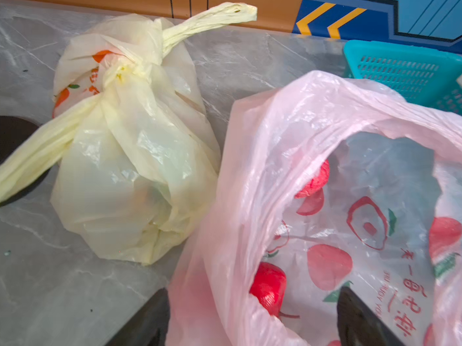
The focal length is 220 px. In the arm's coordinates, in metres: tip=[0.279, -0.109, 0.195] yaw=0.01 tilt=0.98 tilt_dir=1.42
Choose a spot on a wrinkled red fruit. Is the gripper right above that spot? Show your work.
Wrinkled red fruit: pixel (267, 289)
Spot straight below the gripper: (221, 300)
Offset right in the picture ≈ 0.041 m
Offset up in the picture ≈ 0.010 m
Picture right, in the arm's axes = (cos(yaw), sin(yaw)) = (cos(0.01), sin(0.01)) = (1.000, 0.010)
Picture up, in the arm's axes = (-sin(yaw), cos(yaw)) = (-0.010, 1.000)
Move = offset right × picture right + offset up × picture up = 0.041 × (1.000, 0.010) + 0.010 × (-0.010, 1.000) = (0.041, 0.010) m
New position = tip + move = (0.279, -0.109) + (0.041, 0.010) = (0.320, -0.099) m
Length of the move = √(0.041² + 0.010²) = 0.042 m
Lined up (within 0.02 m)? 0.042 ≥ 0.02, so no
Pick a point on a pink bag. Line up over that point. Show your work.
Pink bag: pixel (346, 246)
Spot straight below the gripper: (221, 300)
Offset right in the picture ≈ 0.149 m
Offset up in the picture ≈ 0.056 m
Picture right, in the arm's axes = (cos(yaw), sin(yaw)) = (cos(0.01), sin(0.01)) = (1.000, 0.010)
Picture up, in the arm's axes = (-sin(yaw), cos(yaw)) = (-0.010, 1.000)
Move = offset right × picture right + offset up × picture up = 0.149 × (1.000, 0.010) + 0.056 × (-0.010, 1.000) = (0.148, 0.057) m
New position = tip + move = (0.279, -0.109) + (0.148, 0.057) = (0.427, -0.052) m
Length of the move = √(0.148² + 0.057²) = 0.159 m
Lined up before the move (within 0.02 m)? 0.159 ≥ 0.02, so no
